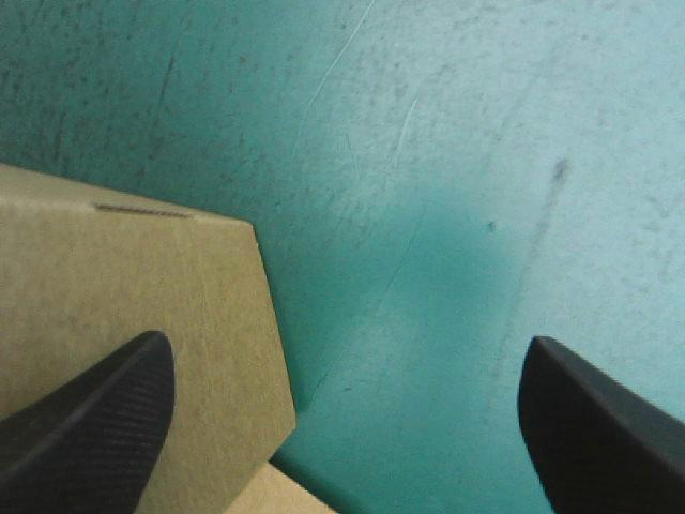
**depth from camera for the spot at (625, 253)
1) 14 centimetres 2) 23 centimetres**
2) 23 centimetres

**Between the spot at (504, 383) and the spot at (354, 33), how far is it?
1) 31 centimetres 2) 18 centimetres**
2) 18 centimetres

**For this image, determine the depth of the spot at (354, 33).
1) 5 centimetres 2) 25 centimetres 3) 12 centimetres 4) 53 centimetres**
2) 25 centimetres

**50 centimetres — is the spot at (292, 151) closer than that to the camera?
1) Yes 2) No**
1) Yes

**How far into the scene is the spot at (568, 33), counting from the camera?
1) 47 centimetres 2) 23 centimetres**
2) 23 centimetres

**Find the distance between the spot at (625, 253) and the spot at (568, 33).
1) 16 centimetres 2) 10 centimetres**
2) 10 centimetres

